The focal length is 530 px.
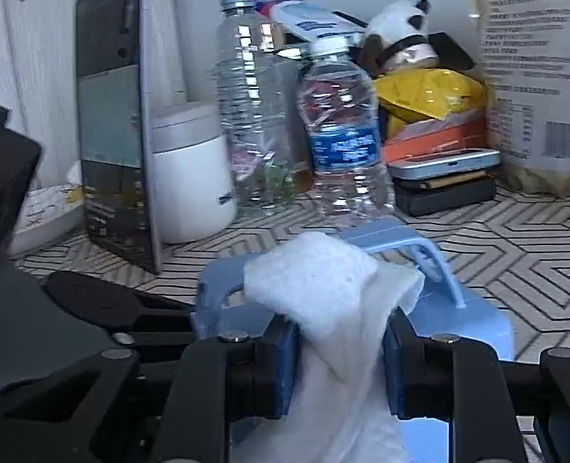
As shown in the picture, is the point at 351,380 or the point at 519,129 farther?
the point at 519,129

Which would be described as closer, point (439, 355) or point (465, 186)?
point (439, 355)

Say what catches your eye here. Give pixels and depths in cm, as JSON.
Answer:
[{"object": "white cloth", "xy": [339, 317], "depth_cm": 12.3}]

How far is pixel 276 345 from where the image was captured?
10.4cm

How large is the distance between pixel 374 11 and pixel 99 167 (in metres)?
0.425

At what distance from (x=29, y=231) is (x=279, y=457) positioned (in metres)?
0.482

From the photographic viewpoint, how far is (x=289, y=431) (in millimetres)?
114

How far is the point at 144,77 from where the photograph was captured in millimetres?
386

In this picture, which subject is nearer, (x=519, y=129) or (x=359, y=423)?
(x=359, y=423)

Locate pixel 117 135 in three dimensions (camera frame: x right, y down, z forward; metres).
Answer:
(-0.142, -0.079, 0.433)

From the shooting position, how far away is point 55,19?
3.011 ft

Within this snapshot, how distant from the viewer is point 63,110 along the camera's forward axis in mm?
970

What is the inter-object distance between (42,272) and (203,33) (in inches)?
27.39

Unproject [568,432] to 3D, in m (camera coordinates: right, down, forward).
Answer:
(0.041, 0.031, 0.068)

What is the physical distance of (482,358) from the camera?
0.087 m

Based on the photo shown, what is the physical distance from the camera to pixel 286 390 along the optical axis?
102 millimetres

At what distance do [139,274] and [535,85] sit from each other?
0.366m

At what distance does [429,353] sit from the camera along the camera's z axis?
9.9cm
